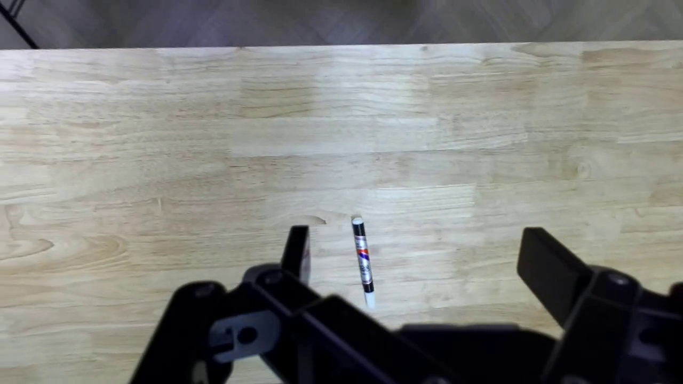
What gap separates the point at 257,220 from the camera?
1.802 feet

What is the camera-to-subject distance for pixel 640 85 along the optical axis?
54.6cm

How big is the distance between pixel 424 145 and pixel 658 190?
37.8cm

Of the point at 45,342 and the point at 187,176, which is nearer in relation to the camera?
the point at 187,176

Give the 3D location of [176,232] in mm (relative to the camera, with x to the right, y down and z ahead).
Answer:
(-232, 54, 543)

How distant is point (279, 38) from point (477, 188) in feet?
3.248

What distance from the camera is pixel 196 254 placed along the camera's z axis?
556mm

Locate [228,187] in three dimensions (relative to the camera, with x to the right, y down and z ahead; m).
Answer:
(-0.156, -0.009, 0.532)

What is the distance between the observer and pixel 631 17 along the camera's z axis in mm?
1401

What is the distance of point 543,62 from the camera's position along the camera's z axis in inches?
20.59

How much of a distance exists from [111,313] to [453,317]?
20.42 inches

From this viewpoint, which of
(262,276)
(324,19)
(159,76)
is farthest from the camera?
(324,19)

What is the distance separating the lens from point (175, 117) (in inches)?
19.65

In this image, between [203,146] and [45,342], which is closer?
[203,146]

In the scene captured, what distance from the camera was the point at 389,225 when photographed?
0.572 meters

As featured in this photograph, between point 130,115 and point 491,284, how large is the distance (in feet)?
1.868

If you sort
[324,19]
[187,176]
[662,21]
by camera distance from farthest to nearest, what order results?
[662,21] → [324,19] → [187,176]

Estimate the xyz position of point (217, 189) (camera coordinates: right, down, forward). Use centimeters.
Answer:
(-17.1, -0.7, 53.1)

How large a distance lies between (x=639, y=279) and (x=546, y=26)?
106.2 centimetres

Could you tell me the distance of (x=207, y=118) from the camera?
0.503m

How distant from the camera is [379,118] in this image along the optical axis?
0.523m

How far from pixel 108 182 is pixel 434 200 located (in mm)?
444

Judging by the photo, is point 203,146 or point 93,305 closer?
point 203,146
